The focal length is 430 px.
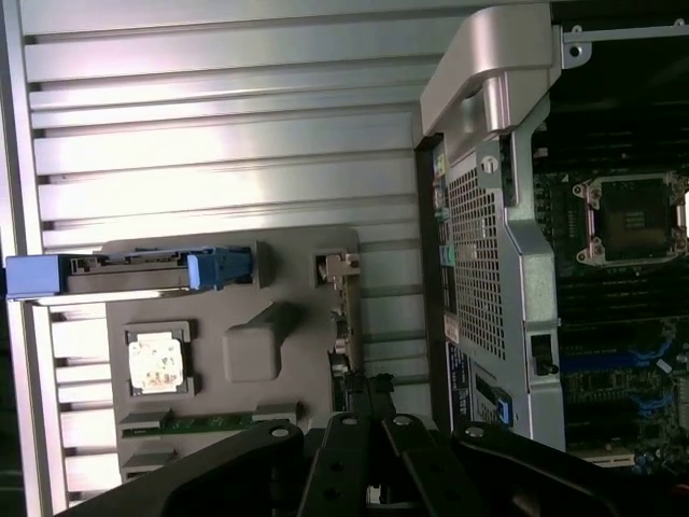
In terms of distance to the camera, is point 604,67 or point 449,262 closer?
point 604,67

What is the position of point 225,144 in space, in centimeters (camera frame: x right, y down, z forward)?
(-10.2, -10.3, 36.5)

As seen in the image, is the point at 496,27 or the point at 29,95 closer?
the point at 496,27

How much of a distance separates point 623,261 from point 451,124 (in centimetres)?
19.5

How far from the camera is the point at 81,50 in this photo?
36.2 centimetres

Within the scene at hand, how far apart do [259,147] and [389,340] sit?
202 mm

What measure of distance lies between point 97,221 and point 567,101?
15.96 inches

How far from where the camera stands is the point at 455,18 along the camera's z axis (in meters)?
0.36

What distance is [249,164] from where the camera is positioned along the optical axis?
0.37 metres

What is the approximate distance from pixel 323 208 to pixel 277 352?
0.556ft

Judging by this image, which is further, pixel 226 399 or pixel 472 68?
pixel 226 399

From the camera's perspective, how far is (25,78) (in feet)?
1.19

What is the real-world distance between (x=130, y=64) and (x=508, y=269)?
352mm

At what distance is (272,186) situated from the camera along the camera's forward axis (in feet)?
1.20

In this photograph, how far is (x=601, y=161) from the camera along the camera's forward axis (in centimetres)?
35.0

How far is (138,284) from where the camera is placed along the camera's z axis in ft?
0.70

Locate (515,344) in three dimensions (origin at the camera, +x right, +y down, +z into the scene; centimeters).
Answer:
(8.7, 4.1, 21.4)

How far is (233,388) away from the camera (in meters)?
0.36

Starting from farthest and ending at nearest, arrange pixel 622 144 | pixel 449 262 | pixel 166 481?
pixel 622 144 → pixel 449 262 → pixel 166 481

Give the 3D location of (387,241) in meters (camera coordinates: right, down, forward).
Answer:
(0.038, -0.019, 0.369)

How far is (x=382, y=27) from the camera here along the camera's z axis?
1.181ft

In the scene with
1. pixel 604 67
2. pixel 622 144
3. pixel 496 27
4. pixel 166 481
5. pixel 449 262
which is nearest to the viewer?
pixel 166 481

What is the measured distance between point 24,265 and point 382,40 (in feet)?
1.02
